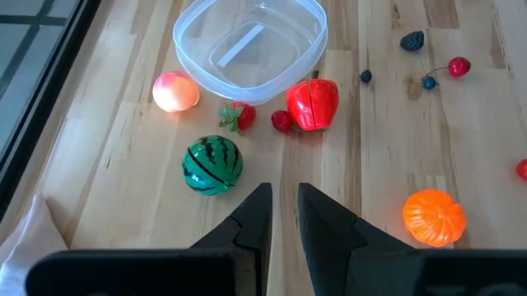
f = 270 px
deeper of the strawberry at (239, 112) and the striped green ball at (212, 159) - The strawberry.
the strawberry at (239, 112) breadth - 3.9 cm.
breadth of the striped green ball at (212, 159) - 5.8 cm.
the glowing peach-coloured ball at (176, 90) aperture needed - 5.3 cm.
